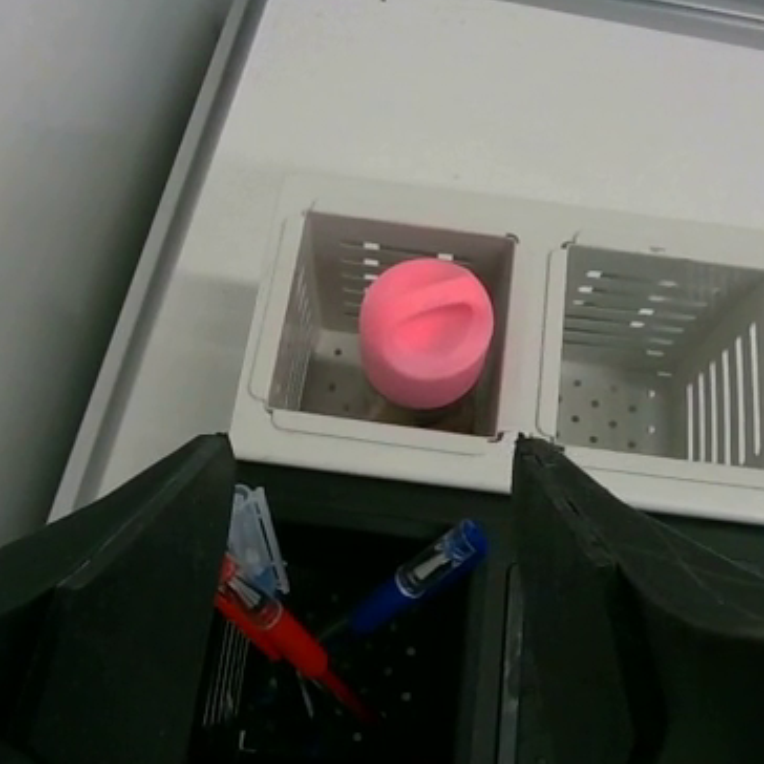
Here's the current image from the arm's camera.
Of the red pen located at (273,632) and the adjoining white bin located at (678,477), which is farther away from the fingertips on the gripper? The adjoining white bin
In the camera image, which side of the black organizer located at (483,687) is the gripper on: left or right? Left
Tell me: which way should the gripper move sideways to line up with the blue pen located at (418,578), left or right? Right
When the black organizer located at (483,687) is moved to the adjoining white bin located at (678,477), is the motion up or down in the image? Up
